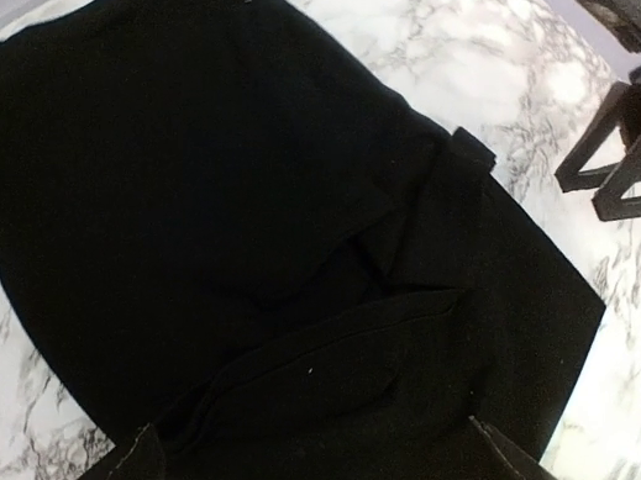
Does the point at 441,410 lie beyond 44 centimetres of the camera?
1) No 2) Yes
1) No
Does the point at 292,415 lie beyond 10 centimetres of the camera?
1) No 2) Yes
2) Yes
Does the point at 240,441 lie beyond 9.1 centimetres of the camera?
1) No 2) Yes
2) Yes
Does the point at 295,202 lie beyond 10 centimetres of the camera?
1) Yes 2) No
1) Yes
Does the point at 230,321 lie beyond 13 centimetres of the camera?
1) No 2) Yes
2) Yes
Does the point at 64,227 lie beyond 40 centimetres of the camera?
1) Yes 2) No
2) No
